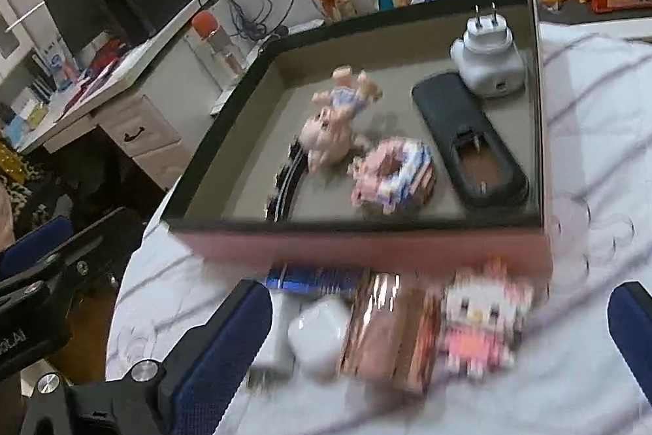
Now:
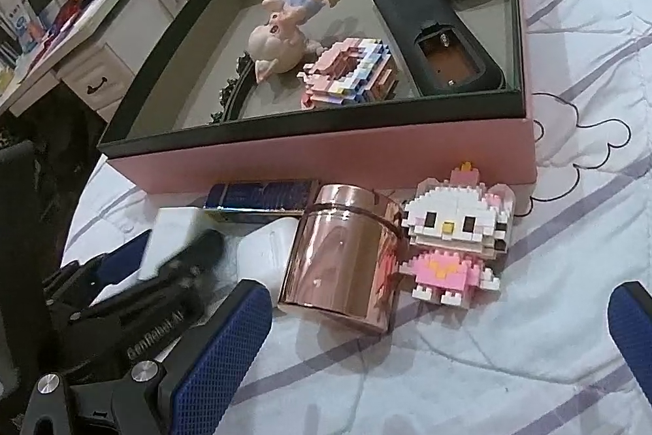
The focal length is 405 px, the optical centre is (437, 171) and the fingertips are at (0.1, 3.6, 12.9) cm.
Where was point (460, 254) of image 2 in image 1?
[485, 337]
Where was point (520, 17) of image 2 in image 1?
[542, 120]
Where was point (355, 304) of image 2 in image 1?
[399, 372]
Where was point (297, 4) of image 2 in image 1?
[345, 104]
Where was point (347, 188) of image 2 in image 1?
[396, 283]
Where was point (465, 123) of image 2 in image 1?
[494, 229]
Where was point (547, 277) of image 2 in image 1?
[556, 353]
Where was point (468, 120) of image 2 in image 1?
[497, 227]
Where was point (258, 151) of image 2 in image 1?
[314, 242]
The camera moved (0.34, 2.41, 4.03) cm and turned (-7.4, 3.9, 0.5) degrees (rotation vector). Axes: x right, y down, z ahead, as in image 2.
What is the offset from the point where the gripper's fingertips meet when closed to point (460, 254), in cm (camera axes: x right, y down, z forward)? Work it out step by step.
Same point in image 1: (485, 337)
Lens distortion: too large to triangulate
Estimated depth: about 15.5 cm
Right of the camera = (x - centre x) * depth / focal length = (460 - 437) * 15.5 / 405 = 0.9 cm
Down from the camera = (y - centre y) * depth / focal length = (254 - 171) * 15.5 / 405 = 3.2 cm
From the fingertips = (right, down, depth) - fingertips = (0.9, 3.2, 15.5) - (0.1, 3.6, 12.9) = (0.8, -0.4, 2.6) cm
Between the fingers? no
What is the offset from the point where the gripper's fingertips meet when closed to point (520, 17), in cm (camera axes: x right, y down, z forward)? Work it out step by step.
Same point in image 1: (542, 120)
Lens distortion: too large to triangulate
Estimated depth: about 16.9 cm
Right of the camera: about 3.7 cm
Down from the camera: about -6.8 cm
From the fingertips = (right, down, depth) - fingertips = (3.7, -6.8, 16.9) - (0.1, 3.6, 12.9) = (3.6, -10.4, 4.0) cm
Between the fingers? no
